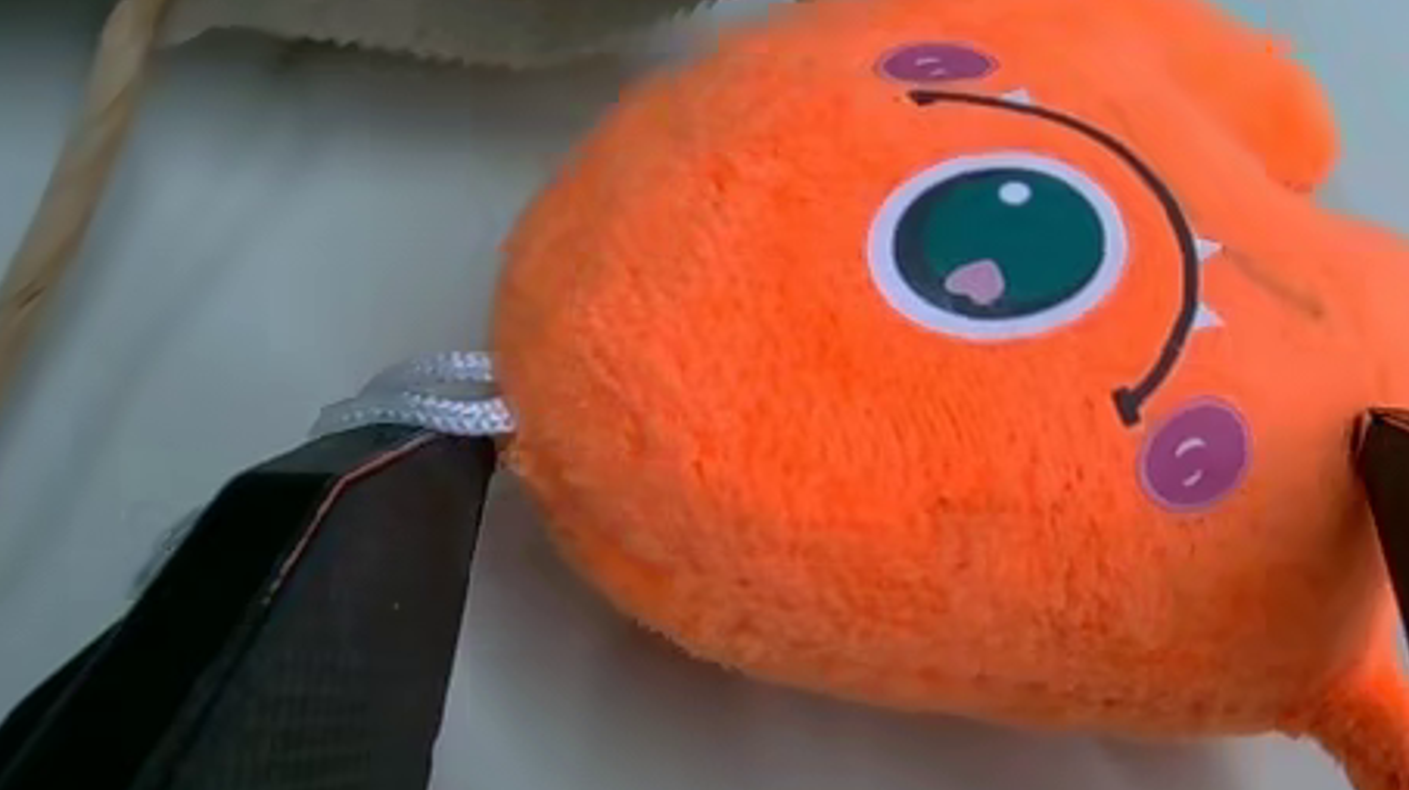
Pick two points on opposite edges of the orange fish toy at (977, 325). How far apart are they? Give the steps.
Real size: about 7.2 cm
Edge pixels: (525, 217), (1356, 417)
Size in pixels = sqrt((1356 - 525)^2 + (417 - 217)^2) = 855 px
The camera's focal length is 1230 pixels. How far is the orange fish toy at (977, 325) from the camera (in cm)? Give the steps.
Depth = focal length * real size / size in pixels = 1230 * 7.2 / 855 = 10.4 cm
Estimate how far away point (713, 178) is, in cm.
10.2
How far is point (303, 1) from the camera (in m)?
0.140
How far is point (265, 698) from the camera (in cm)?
6.2
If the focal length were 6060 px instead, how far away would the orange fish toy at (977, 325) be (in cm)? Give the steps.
Depth = focal length * real size / size in pixels = 6060 * 7.2 / 855 = 51.0 cm
